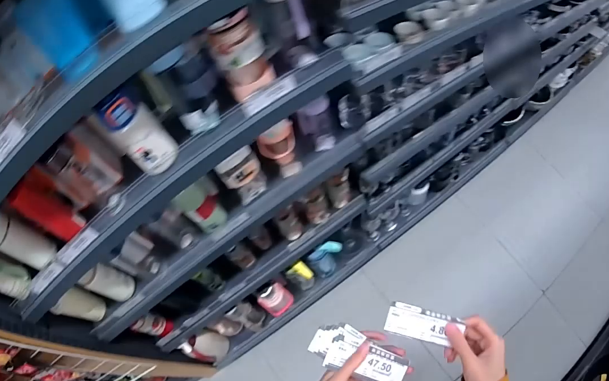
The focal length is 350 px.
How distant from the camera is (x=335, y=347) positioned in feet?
1.259

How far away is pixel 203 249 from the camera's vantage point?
2.721 feet

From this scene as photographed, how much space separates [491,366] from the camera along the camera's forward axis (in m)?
0.331

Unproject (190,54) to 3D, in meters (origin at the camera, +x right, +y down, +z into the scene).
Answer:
(-0.211, -0.252, 0.582)

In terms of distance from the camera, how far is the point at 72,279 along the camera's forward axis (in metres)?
0.579

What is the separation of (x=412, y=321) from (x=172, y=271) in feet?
2.057

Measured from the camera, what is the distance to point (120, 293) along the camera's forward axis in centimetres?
77.0

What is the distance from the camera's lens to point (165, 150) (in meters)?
0.576

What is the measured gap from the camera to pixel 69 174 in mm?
521

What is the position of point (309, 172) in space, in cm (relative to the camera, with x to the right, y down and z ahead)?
(1.1, -4.5, 86.1)

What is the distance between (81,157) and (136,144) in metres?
0.122

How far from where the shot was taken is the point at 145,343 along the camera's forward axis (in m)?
1.032

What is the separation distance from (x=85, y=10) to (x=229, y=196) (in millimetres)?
558

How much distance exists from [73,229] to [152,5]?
409 mm

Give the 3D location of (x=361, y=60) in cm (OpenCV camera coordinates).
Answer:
(11.3, -27.2, 68.1)

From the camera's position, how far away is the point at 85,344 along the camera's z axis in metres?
0.932
